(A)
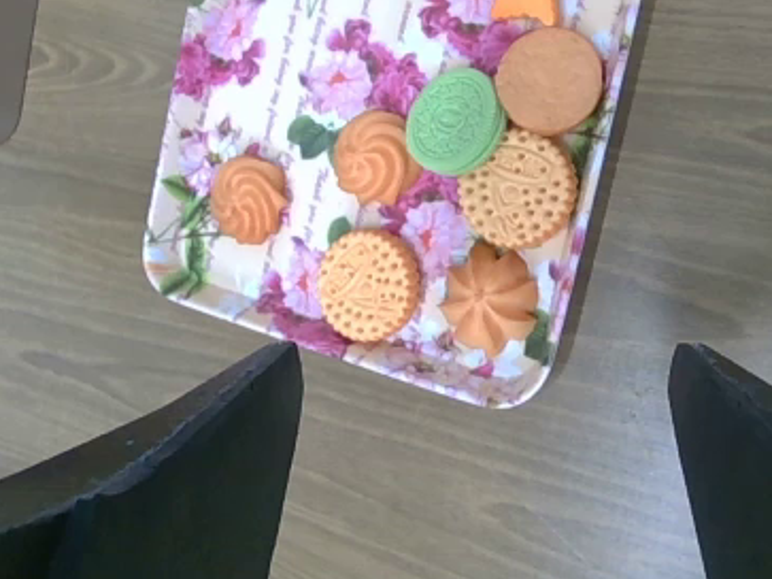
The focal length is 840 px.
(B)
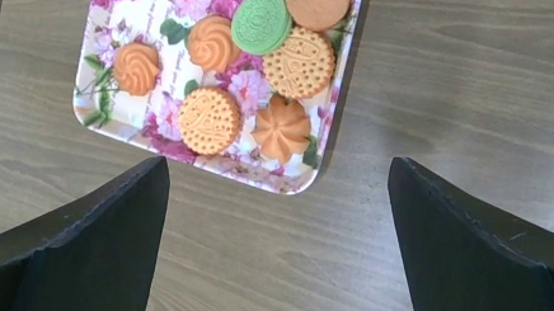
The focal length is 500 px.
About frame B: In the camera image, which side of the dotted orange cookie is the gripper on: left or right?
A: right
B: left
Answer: A
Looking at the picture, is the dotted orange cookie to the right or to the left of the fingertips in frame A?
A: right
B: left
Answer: A
